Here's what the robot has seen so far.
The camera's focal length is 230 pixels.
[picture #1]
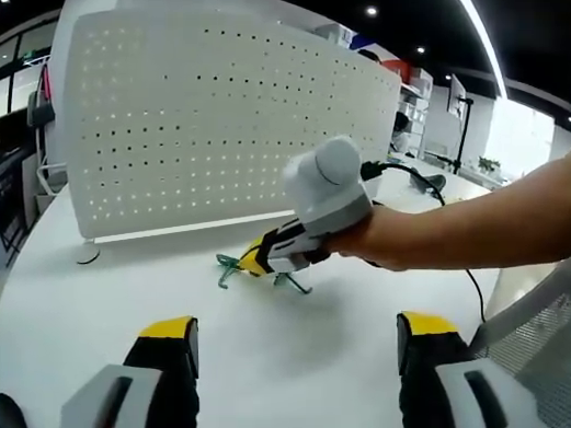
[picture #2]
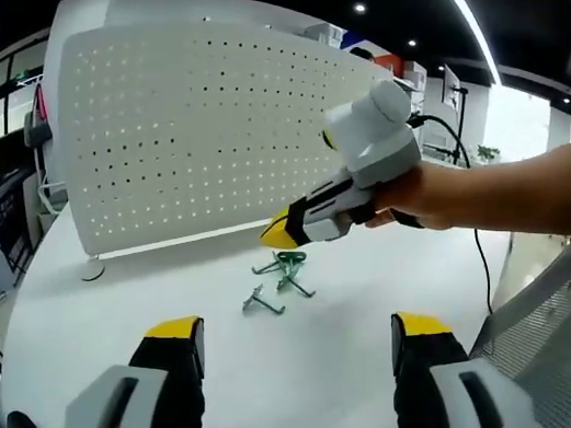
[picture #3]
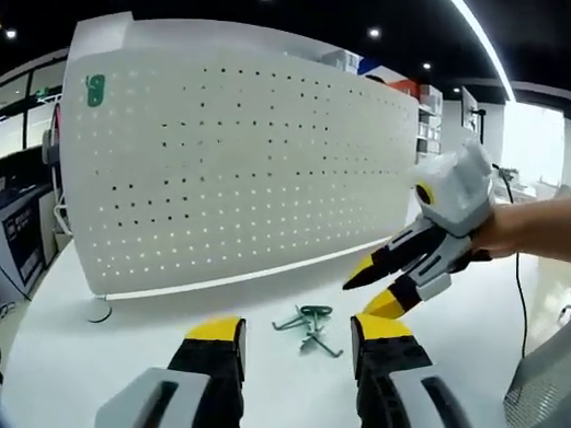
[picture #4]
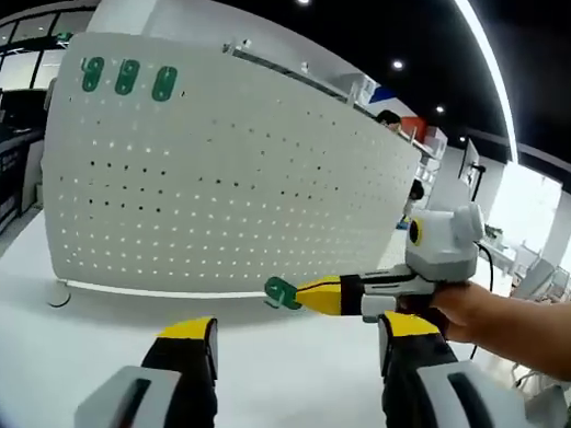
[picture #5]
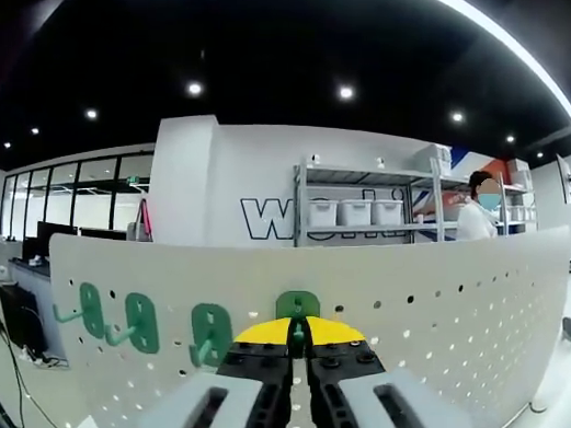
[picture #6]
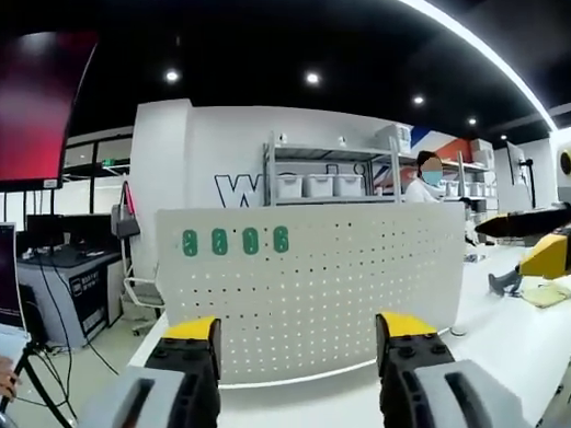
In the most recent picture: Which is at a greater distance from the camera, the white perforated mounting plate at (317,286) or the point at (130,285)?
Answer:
point at (130,285)
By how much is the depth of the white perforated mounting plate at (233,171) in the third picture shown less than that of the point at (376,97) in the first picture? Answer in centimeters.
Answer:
14.8
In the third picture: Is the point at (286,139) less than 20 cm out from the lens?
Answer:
no
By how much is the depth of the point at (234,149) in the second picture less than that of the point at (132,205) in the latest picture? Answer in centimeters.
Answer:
178.8
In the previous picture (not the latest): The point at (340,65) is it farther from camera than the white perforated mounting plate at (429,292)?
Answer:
yes
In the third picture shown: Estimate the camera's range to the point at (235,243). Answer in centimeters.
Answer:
36.1
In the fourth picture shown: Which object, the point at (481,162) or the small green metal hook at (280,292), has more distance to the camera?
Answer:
point at (481,162)
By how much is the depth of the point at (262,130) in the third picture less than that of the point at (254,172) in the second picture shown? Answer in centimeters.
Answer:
8.4
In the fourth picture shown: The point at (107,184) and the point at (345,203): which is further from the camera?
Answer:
point at (345,203)
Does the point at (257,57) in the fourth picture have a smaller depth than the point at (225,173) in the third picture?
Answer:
no
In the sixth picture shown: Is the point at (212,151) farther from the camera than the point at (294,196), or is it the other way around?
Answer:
point at (212,151)
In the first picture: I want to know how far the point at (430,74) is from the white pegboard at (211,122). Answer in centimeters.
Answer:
580.5
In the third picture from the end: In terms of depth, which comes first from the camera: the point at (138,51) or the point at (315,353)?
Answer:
point at (138,51)
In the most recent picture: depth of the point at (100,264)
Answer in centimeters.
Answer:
167.0
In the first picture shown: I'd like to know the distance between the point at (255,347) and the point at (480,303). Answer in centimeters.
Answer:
37.0
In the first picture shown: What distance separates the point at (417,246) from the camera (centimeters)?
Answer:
17.1
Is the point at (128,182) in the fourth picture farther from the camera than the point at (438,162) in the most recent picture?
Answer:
no
